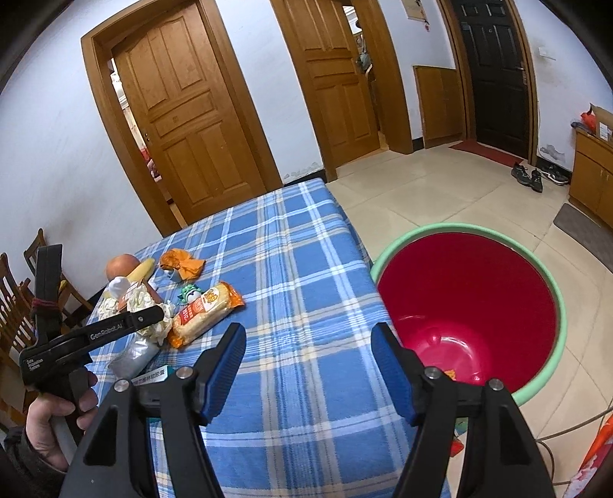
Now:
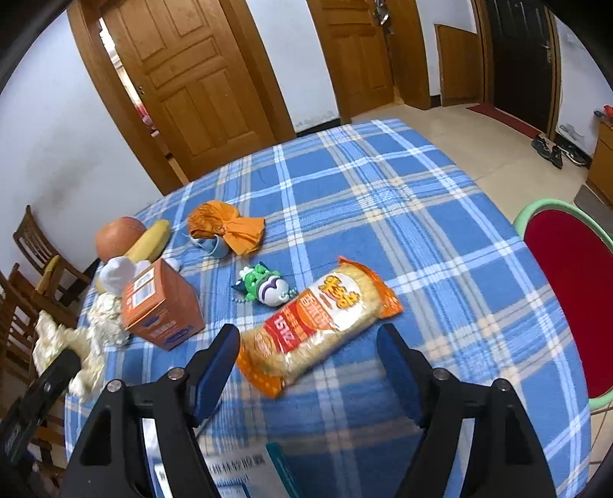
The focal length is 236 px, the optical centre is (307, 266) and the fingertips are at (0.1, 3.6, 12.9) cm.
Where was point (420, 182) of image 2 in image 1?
[301, 231]
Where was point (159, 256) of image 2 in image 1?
[147, 281]
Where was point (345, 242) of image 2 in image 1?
[238, 273]
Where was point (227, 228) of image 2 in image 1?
[181, 265]
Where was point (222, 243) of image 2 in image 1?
[177, 273]
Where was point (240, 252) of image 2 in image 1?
[185, 278]
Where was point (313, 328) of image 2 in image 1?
[196, 312]
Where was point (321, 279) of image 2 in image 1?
[207, 290]
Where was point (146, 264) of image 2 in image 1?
[136, 284]
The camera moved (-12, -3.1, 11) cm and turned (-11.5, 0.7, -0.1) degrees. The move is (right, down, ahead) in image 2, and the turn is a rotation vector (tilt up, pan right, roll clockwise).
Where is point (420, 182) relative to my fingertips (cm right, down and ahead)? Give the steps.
Same point in image 1: (301, 231)
Lens distortion: too large to triangulate
Estimated depth ≈ 19.3 cm
Right of the camera ≈ 10.6 cm
Down from the camera ≈ -7.9 cm
Offset = (right, down, depth) − fingertips = (10.6, -7.9, 19.3) − (0.1, 3.6, 12.9) = (10.5, -11.5, 6.4) cm
Between the fingers? no
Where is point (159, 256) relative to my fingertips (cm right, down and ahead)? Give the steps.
Same point in image 1: (147, 281)
Lens distortion: too large to triangulate
Estimated depth ≈ 23.5 cm
Right of the camera ≈ -17.2 cm
Down from the camera ≈ -1.1 cm
Offset = (right, down, depth) − fingertips = (-17.2, -1.1, 23.5) − (0.1, 3.6, 12.9) = (-17.3, -4.7, 10.6) cm
Between the fingers? no
